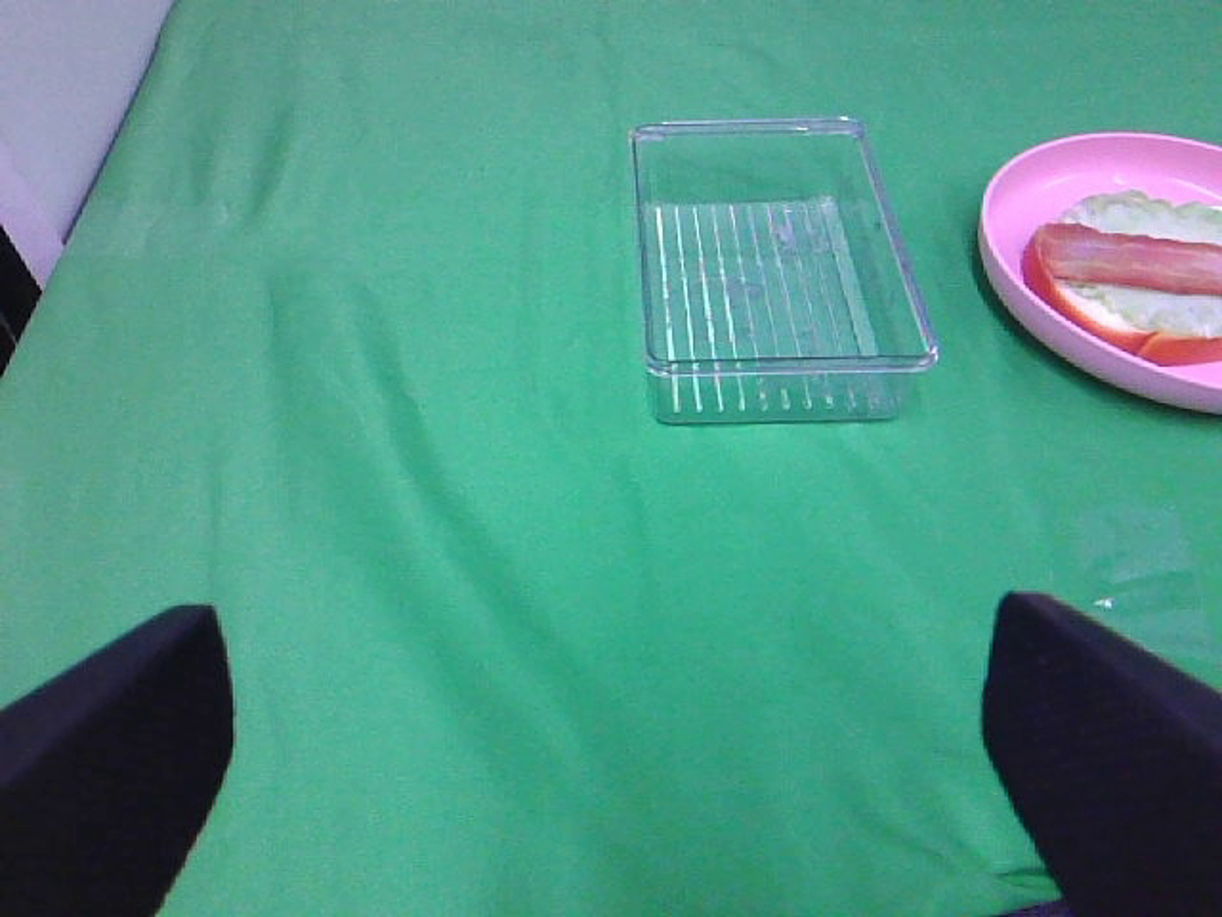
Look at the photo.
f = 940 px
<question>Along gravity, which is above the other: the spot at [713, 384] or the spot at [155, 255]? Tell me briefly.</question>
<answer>It's the spot at [713, 384].</answer>
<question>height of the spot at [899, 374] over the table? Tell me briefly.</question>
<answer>Its height is 3.7 centimeters.</answer>
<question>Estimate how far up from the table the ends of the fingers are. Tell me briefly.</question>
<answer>The tips are 24.6 centimeters up.</answer>
